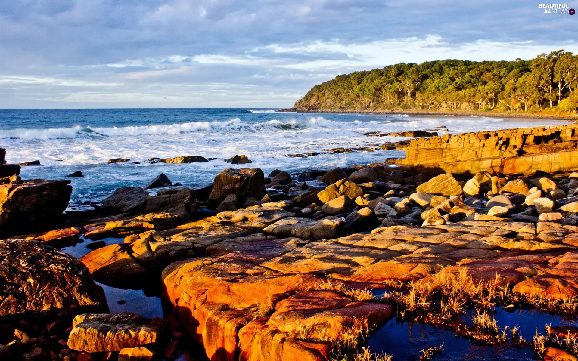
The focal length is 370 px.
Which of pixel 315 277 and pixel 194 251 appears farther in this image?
pixel 194 251

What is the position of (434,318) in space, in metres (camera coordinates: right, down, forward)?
(1.66, 1.57, 4.25)

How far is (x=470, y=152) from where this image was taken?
63.3ft

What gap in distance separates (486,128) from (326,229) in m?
45.7

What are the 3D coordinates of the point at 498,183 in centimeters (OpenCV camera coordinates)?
(775, 13, 1378)

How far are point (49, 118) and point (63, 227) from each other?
8213 centimetres

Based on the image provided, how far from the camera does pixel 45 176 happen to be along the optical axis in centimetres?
2072

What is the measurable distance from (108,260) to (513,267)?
24.9ft

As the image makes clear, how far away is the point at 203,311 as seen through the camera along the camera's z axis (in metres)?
5.29

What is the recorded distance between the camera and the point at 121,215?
1241 centimetres

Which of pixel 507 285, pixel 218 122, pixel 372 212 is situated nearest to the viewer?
pixel 507 285

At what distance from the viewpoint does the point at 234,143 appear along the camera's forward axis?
38031 millimetres

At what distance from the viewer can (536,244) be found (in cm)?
647

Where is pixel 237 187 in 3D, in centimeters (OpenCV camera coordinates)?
(-207, 29, 1512)

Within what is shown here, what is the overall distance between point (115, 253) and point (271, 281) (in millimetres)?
4548

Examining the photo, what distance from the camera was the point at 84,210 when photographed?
13883 mm

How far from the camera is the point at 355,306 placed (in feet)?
14.6

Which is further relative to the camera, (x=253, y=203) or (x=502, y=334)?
(x=253, y=203)

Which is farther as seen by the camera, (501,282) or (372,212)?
(372,212)

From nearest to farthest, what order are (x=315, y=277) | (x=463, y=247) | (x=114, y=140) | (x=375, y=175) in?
1. (x=315, y=277)
2. (x=463, y=247)
3. (x=375, y=175)
4. (x=114, y=140)

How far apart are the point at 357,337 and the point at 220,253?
178 inches

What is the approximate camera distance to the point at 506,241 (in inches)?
269

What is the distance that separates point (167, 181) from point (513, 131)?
60.7 ft
